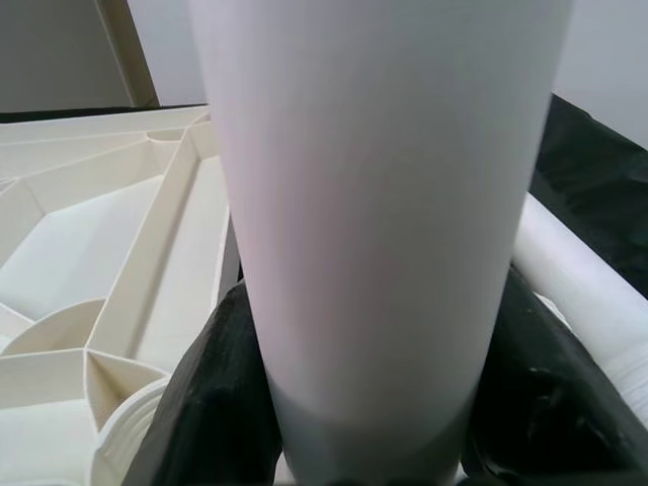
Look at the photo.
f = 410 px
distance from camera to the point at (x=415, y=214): 0.051 metres
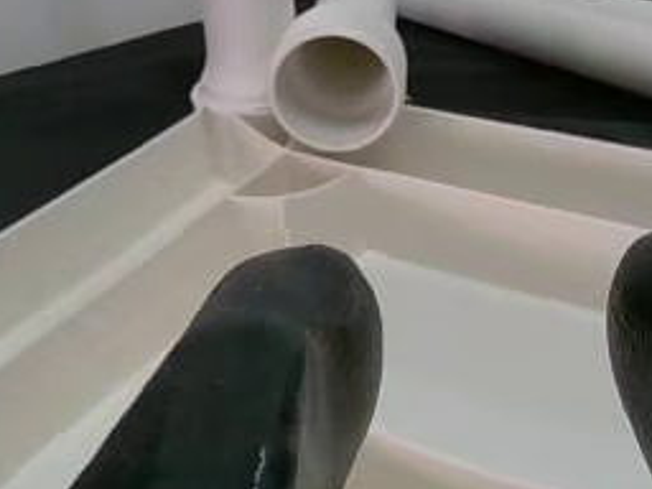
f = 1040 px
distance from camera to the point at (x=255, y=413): 0.068 metres
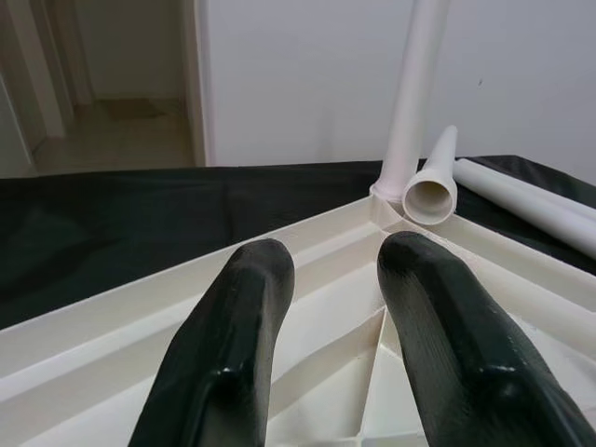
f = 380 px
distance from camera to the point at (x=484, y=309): 0.064 metres
